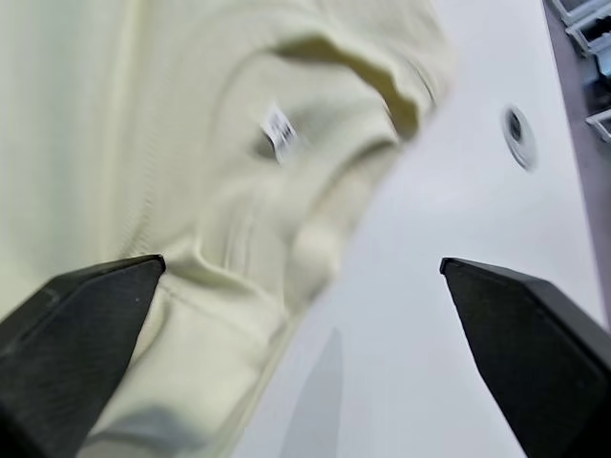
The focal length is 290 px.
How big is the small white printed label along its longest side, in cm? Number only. 1.8
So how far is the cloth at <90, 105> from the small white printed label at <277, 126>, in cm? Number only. 6.6
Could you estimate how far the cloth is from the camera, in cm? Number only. 10.0
